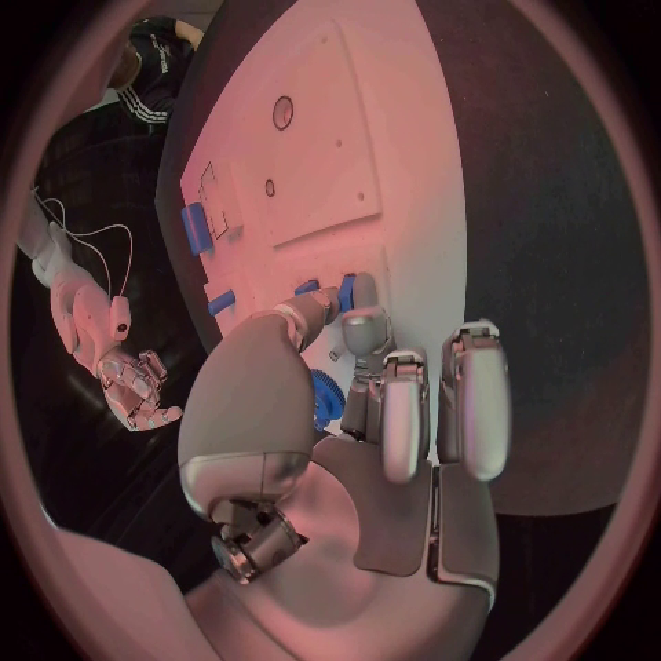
The camera sees point x=357, y=161 at a depth of 9.7 centimetres.
As the crow flies, the small blue peg at x=344, y=291 to point x=444, y=236 is 6.8 centimetres.
Behind point x=401, y=310, at a greater camera distance, sits point x=219, y=178, by 2.4 centimetres.
As the crow flies, point x=353, y=160 to point x=321, y=280 is 7.5 centimetres.
The segment joining point x=401, y=310 and point x=357, y=161 has a length of 8.5 centimetres.
The image puts the small blue peg at x=344, y=291 at a depth of 12.2 centimetres.
